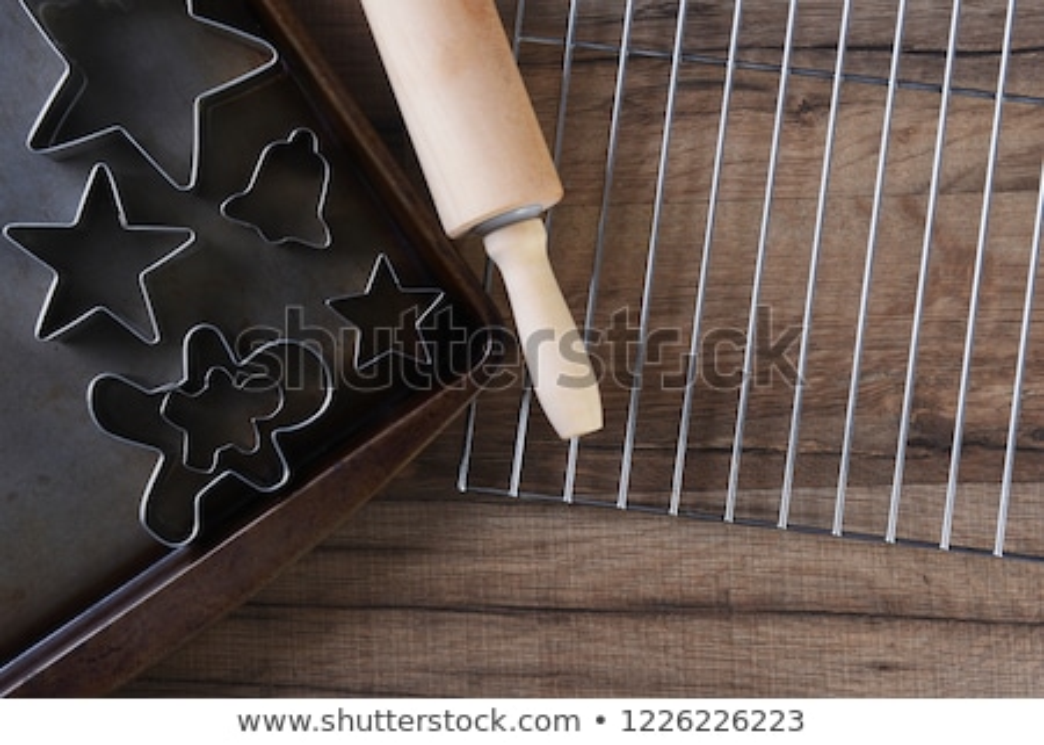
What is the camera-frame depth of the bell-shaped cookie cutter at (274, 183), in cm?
63.1
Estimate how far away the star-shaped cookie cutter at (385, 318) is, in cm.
63.9
